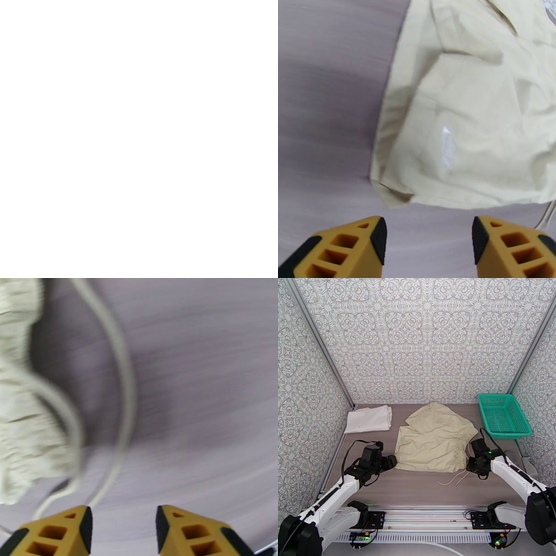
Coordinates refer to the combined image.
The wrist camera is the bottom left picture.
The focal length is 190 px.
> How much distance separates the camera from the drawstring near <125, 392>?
11.5 cm
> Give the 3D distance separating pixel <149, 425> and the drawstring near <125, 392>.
2.5 cm
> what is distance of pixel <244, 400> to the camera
11.3 cm
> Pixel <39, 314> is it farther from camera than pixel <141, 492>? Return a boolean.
false
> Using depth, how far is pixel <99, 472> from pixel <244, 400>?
11.1 cm
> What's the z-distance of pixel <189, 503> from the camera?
13.3 cm
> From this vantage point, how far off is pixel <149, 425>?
11.9 cm
